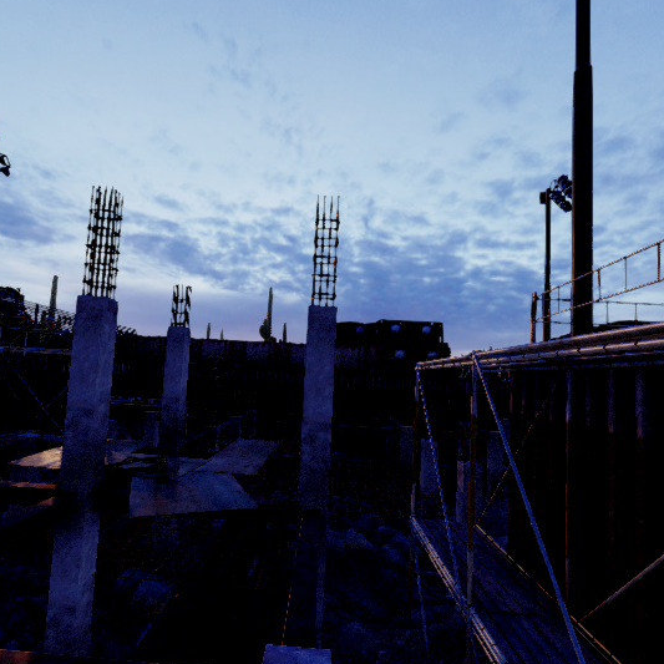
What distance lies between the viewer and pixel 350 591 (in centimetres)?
1170

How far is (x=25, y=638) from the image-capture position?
8.80 metres

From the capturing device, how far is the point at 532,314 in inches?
356

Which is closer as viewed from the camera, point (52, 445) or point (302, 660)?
point (302, 660)

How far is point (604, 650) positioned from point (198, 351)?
33.8 m

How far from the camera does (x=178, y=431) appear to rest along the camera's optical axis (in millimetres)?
12965

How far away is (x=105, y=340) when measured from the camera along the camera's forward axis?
8388 mm

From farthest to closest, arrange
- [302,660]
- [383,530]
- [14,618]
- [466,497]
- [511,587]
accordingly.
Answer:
[383,530], [466,497], [14,618], [511,587], [302,660]

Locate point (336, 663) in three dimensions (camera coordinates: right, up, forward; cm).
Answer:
(9, -712, 820)

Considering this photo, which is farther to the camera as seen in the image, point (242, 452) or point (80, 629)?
point (242, 452)

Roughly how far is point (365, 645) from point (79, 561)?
21.3 feet

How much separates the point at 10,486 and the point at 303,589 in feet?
23.6

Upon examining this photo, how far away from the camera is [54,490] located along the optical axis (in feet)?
26.0

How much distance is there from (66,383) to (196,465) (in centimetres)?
1781

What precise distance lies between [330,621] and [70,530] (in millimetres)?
6615

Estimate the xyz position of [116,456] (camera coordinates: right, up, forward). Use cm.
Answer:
(-623, -363, 1093)

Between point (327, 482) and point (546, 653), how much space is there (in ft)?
13.6

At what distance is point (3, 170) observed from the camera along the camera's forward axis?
20.0 meters

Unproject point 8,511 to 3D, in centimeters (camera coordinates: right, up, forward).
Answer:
(-1088, -606, 1240)

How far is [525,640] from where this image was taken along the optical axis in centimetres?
545

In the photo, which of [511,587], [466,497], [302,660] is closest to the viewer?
[302,660]

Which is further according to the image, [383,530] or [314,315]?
[383,530]

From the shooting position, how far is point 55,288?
44161 millimetres
